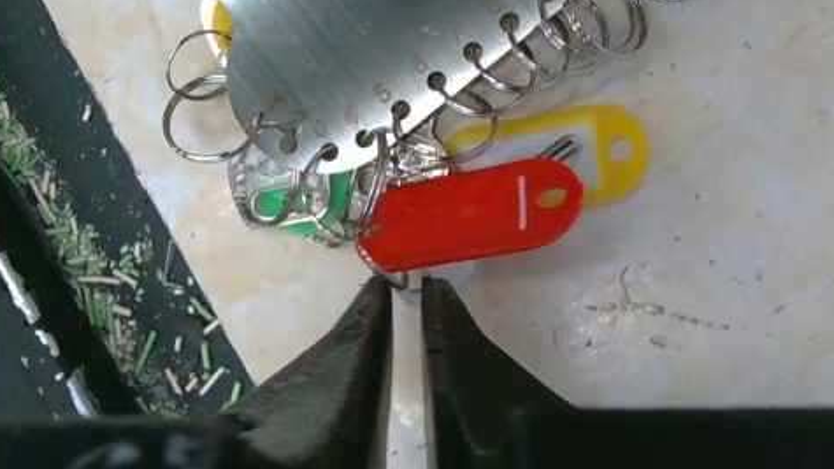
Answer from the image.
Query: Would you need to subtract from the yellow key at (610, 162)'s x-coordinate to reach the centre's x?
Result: Yes
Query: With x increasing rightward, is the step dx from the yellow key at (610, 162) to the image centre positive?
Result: No
